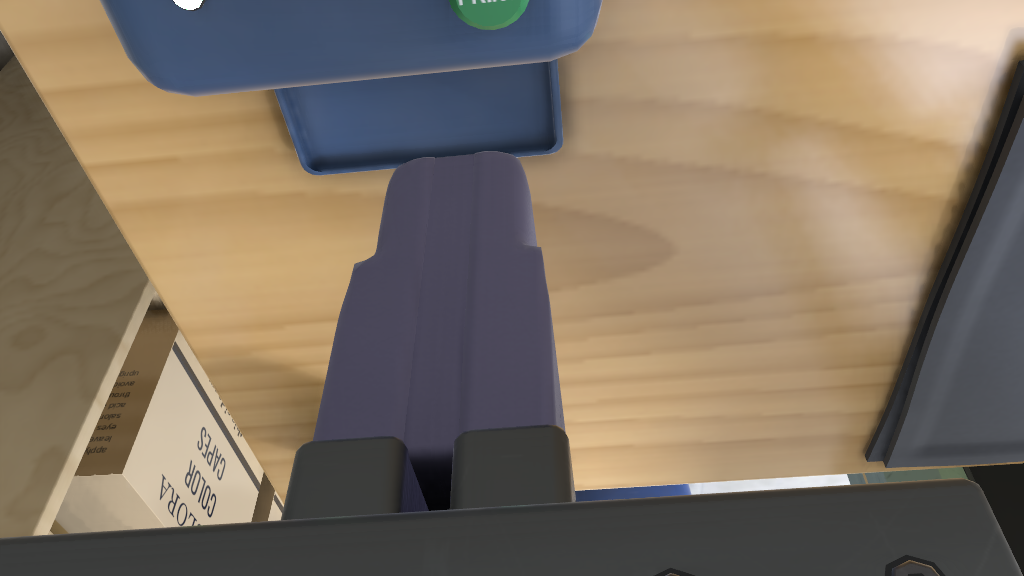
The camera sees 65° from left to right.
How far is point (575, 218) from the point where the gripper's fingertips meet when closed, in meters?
0.204

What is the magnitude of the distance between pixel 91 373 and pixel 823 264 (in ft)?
1.934

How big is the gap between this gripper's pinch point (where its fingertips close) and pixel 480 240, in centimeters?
2.9

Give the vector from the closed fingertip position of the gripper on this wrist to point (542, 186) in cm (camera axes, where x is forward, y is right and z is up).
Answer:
(18.8, 1.8, 3.4)

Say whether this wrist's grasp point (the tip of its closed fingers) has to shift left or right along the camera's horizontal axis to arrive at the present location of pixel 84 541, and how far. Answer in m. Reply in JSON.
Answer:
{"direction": "left", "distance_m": 0.031}

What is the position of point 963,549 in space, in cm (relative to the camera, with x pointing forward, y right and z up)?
(6.0, 3.4, -2.0)

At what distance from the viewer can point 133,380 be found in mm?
842

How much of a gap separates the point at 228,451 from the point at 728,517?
1019 mm

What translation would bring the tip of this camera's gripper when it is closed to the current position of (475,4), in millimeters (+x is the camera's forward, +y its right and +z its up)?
(49, -2, 58)

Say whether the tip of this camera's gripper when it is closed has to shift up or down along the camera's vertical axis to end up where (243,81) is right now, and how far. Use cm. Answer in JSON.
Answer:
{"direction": "up", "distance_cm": 4.6}

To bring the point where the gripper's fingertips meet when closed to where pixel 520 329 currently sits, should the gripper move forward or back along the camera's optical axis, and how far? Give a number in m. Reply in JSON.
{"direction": "back", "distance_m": 0.041}

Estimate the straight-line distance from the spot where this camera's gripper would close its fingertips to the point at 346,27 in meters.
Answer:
0.089

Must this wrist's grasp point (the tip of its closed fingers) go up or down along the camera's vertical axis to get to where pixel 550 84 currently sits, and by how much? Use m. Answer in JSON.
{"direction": "up", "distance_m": 0.065}

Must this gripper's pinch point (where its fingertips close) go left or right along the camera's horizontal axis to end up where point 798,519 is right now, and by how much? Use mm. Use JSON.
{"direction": "right", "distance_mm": 29}

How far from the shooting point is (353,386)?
8.7cm

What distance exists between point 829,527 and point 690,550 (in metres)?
0.011

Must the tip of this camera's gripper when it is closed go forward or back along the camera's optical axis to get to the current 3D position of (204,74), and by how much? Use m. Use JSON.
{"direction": "forward", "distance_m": 0.070}

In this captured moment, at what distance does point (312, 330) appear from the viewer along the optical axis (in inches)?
14.93

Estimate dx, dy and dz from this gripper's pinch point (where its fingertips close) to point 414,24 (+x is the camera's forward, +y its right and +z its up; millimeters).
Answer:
(60, -17, 57)

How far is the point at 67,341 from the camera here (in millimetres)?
699
